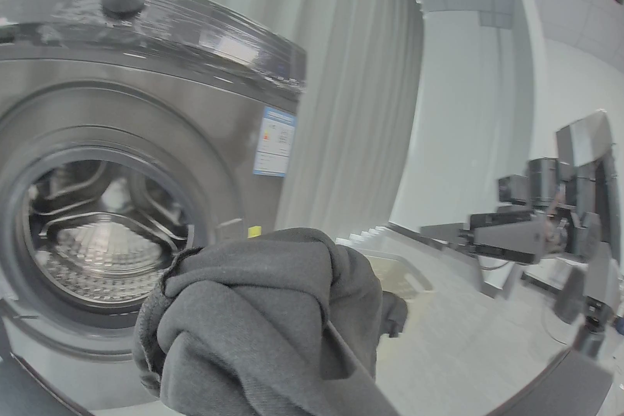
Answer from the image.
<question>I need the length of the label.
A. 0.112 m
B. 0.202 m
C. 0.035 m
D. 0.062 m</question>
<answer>A</answer>
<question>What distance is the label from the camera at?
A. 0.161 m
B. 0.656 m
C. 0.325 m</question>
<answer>C</answer>
